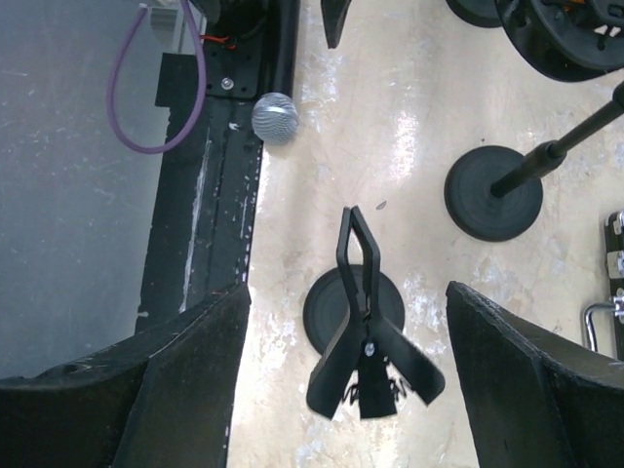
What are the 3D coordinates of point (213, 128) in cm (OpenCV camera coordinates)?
(-11.2, -12.1, 49.9)

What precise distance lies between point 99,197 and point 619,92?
0.49 meters

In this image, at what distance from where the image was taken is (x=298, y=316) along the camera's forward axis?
467 millimetres

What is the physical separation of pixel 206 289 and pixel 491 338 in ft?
1.32

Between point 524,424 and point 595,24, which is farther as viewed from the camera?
point 595,24

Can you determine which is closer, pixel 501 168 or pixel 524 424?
pixel 524 424

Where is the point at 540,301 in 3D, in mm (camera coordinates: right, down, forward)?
(255, 76, 449)

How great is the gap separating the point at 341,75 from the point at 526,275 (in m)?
0.32

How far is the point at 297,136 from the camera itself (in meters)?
0.50

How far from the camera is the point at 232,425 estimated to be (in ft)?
1.50

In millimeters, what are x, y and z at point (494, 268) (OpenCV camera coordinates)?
(205, 39, 458)

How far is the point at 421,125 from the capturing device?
487 millimetres

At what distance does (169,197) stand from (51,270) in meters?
0.15

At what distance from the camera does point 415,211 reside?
474mm

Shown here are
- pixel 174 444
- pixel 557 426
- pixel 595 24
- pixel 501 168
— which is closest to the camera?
pixel 557 426

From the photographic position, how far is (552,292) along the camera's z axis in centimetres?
44.9

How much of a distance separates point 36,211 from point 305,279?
30.9 cm

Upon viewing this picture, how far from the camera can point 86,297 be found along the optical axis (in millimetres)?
479

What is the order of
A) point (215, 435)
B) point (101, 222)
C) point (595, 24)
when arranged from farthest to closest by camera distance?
point (101, 222) > point (595, 24) > point (215, 435)

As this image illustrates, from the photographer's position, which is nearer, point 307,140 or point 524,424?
point 524,424

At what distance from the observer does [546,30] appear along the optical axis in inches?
7.29

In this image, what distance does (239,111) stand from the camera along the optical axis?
501mm

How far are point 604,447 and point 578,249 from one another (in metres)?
0.47
